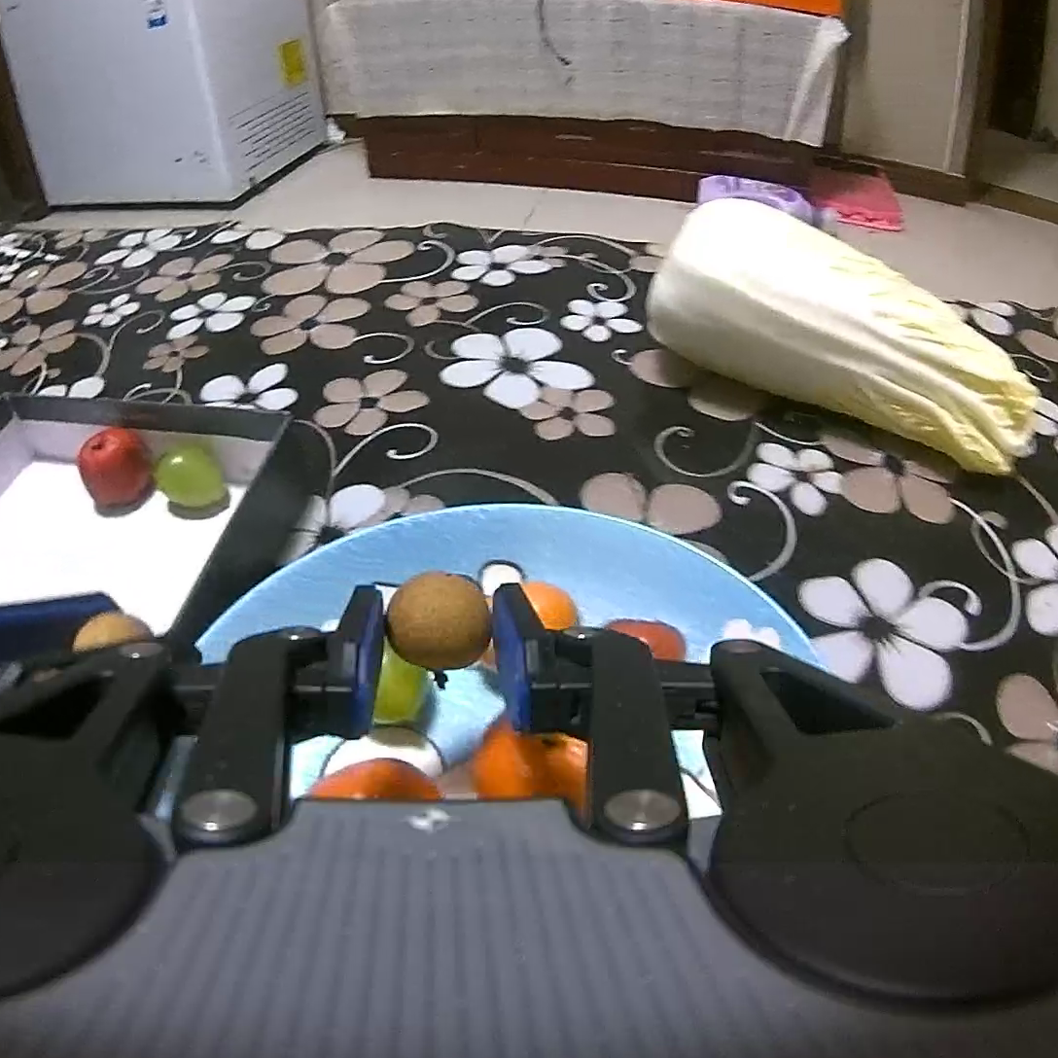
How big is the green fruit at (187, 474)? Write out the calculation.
True span ≈ 2.9 cm
Opposite edges: (177, 446), (199, 508)
Apparent span = √((199 − 177)² + (508 − 446)²) = 66 px
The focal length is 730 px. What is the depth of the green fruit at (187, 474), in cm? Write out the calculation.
Distance from the camera = focal length × true span / apparent span = 730 × 2.9 / 66 = 32.1 cm
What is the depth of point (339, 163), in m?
2.066
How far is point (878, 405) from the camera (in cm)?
28.5
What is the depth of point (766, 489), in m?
0.288
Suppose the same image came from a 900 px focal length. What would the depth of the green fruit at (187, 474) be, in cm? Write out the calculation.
Distance from the camera = focal length × true span / apparent span = 900 × 2.9 / 66 = 39.5 cm
